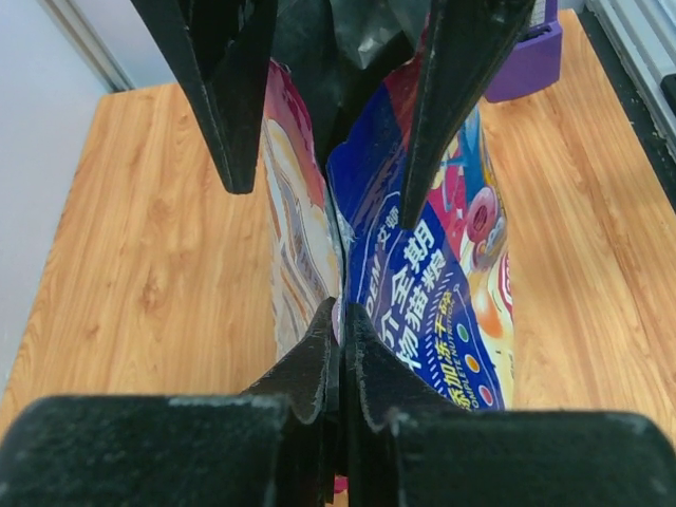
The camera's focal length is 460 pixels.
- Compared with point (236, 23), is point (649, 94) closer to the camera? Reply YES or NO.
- NO
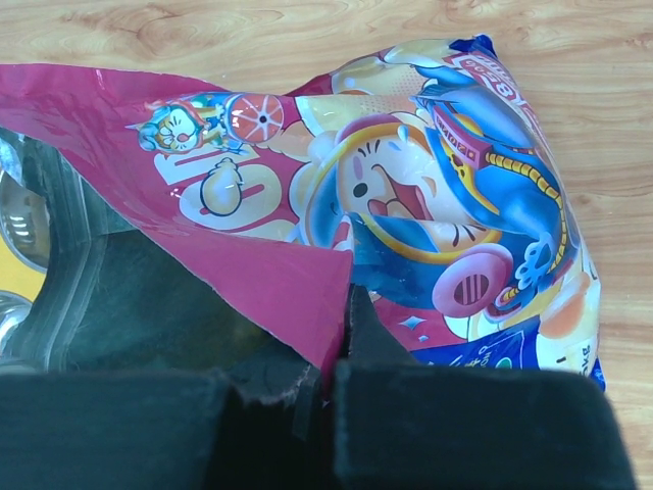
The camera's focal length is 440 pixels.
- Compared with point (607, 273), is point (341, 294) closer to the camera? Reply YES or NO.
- YES
